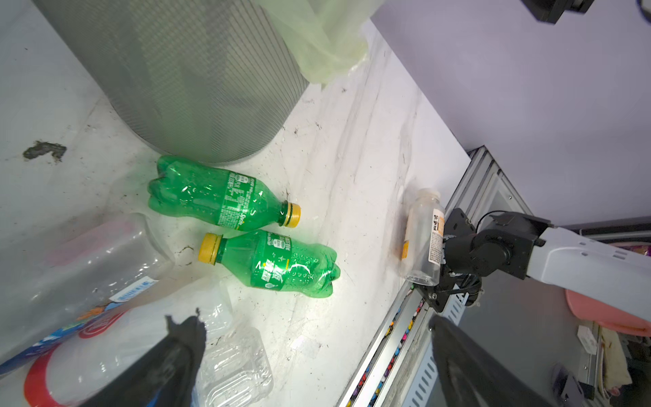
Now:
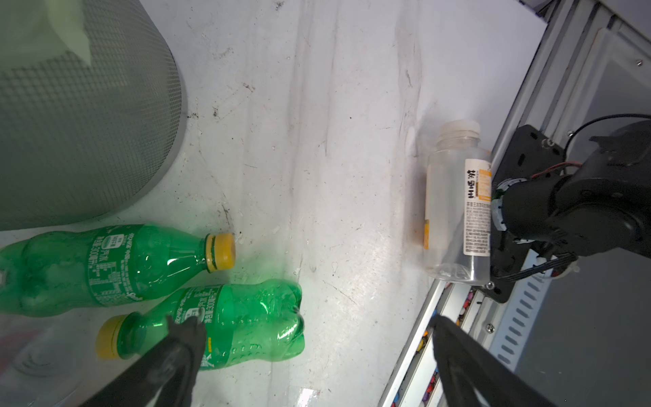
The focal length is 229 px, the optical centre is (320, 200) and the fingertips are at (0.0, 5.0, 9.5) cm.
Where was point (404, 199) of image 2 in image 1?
[392, 227]
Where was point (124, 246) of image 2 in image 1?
[249, 184]
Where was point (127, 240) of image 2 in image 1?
[250, 181]
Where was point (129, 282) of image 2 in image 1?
[247, 206]
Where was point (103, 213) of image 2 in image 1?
[216, 162]
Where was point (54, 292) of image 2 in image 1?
[198, 195]
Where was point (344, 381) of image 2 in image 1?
[339, 341]
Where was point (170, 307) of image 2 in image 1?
[257, 236]
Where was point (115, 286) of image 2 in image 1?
[238, 205]
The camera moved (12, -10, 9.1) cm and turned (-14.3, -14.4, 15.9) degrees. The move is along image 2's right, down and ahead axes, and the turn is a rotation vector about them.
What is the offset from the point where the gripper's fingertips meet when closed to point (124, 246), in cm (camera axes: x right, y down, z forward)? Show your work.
Match in image 1: (249, 184)
Lens distortion: small
Corrected for the turn = (249, 184) rotated by (14.3, 14.4, -15.9) degrees = (297, 139)
Parallax in x = 297 - 124 = 173 px
Pixels from centre = 297 - 320 = -23 px
Depth = (focal length × move right - pixels from centre × move ahead) / parallax = (229 × 12 - (-23) × 9.1) / 173 = (2748 - (-209.3)) / 173 = 2957.3 / 173 = 17.1 cm
Right of the camera ≈ -14.7 cm
Down from the camera ≈ 3.2 cm
From the fingertips = (right, down, depth) - fingertips = (-14.7, 3.2, 17.1) - (0.0, 5.0, 9.5) = (-14.7, -1.8, 7.6) cm
Between the fingers? no
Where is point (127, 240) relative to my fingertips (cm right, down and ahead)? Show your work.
Match in image 1: (250, 181)
Lens distortion: small
Corrected for the turn = (250, 181) rotated by (14.3, 14.4, -15.9) degrees = (297, 136)
Parallax in x = 297 - 127 = 170 px
Pixels from centre = 297 - 320 = -23 px
Depth = (focal length × move right - pixels from centre × move ahead) / parallax = (229 × 12 - (-23) × 9.1) / 170 = (2748 - (-209.3)) / 170 = 2957.3 / 170 = 17.4 cm
Right of the camera = (x - centre x) × depth / focal length = (127 - 320) × 17.4 / 229 = -14.7 cm
Down from the camera = (y - centre y) × depth / focal length = (240 - 200) × 17.4 / 229 = 3.0 cm
From the fingertips = (right, down, depth) - fingertips = (-14.7, 3.0, 17.4) - (0.0, 5.0, 9.5) = (-14.7, -2.0, 7.9) cm
Between the fingers? no
